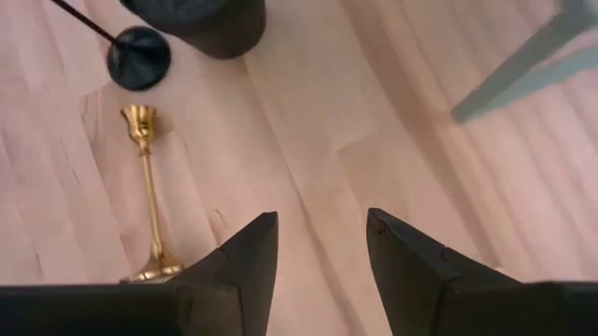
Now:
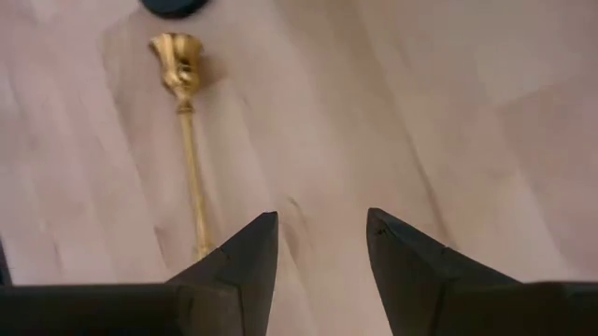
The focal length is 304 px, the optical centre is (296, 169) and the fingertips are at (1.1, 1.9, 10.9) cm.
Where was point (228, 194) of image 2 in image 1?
[175, 210]
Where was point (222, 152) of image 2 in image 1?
[171, 181]
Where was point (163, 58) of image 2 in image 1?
[130, 121]
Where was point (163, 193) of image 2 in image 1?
[127, 210]
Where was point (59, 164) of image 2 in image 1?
[43, 194]
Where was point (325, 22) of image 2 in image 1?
[237, 95]
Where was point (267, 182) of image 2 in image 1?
[201, 200]
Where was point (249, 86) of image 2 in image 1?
[189, 136]
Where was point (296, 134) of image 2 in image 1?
[220, 167]
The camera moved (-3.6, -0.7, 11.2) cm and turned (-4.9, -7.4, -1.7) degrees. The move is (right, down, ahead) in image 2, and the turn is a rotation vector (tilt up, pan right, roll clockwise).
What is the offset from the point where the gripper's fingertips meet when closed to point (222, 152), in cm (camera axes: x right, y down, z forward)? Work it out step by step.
Same point in image 1: (171, 181)
Lens distortion: small
Without the rotation = (171, 181) rotated by (4.9, 7.4, 1.7) degrees = (215, 152)
Disparity in x = 215 - 222 = -7 px, too small to triangulate
Depth: about 20.9 cm
Right of the camera = (x - centre x) * depth / focal length = (222 - 296) * 20.9 / 304 = -5.1 cm
Down from the camera = (y - centre y) * depth / focal length = (152 - 169) * 20.9 / 304 = -1.2 cm
From the fingertips = (right, down, depth) - fingertips = (-5.1, -1.2, 20.9) - (1.1, 1.9, 10.9) = (-6.2, -3.1, 10.0) cm
Between the fingers? no
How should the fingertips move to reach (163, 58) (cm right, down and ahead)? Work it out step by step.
Same point in image 1: (130, 121)
Lens distortion: small
Without the rotation = (130, 121) rotated by (4.9, 7.4, 1.7) degrees = (177, 93)
Disparity in y = 93 - 58 = 35 px
Pixels from centre = 93 - 169 = -76 px
Depth = (focal length * move down - pixels from centre * move ahead) / disparity = (304 * (-0.7) - (-76) * 11.2) / 35 = (-212.8 - (-851.2)) / 35 = 638.4 / 35 = 18.2 cm
Right of the camera = (x - centre x) * depth / focal length = (163 - 296) * 18.2 / 304 = -8.0 cm
Down from the camera = (y - centre y) * depth / focal length = (58 - 169) * 18.2 / 304 = -6.6 cm
From the fingertips = (right, down, depth) - fingertips = (-8.0, -6.6, 18.2) - (1.1, 1.9, 10.9) = (-9.1, -8.5, 7.3) cm
Between the fingers? no
